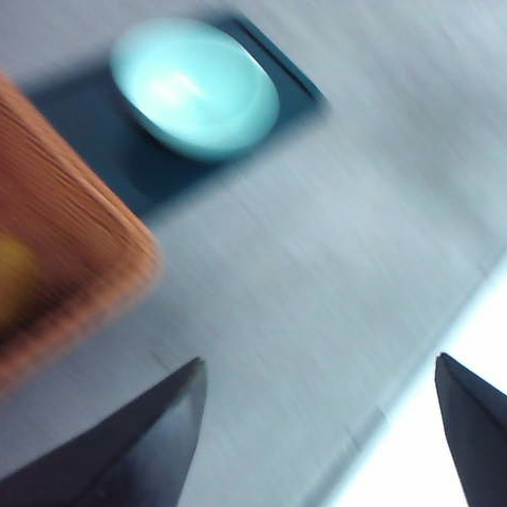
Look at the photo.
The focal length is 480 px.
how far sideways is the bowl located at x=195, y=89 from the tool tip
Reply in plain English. 0.122 m to the left.
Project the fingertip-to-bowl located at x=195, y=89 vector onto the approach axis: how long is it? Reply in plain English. 0.381 m in the pointing direction.
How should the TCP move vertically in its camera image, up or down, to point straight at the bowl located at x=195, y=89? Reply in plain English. Nudge it up.
